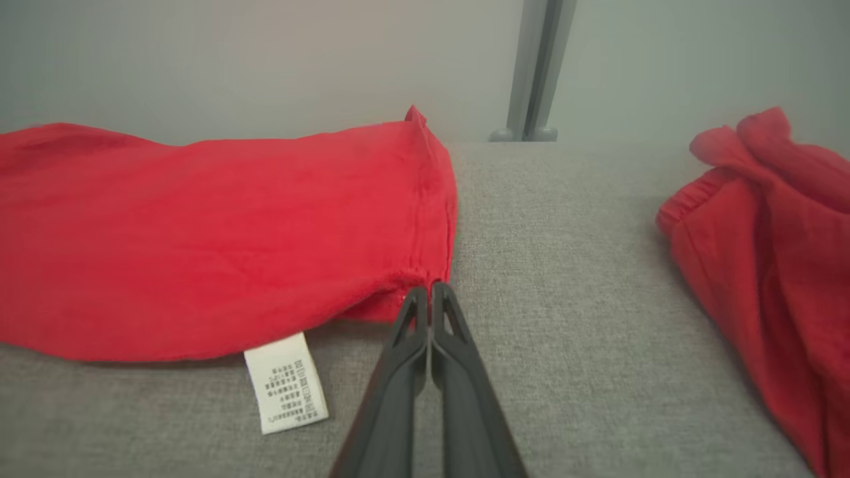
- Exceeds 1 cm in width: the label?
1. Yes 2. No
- 1
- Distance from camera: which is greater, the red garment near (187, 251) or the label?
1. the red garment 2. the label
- 1
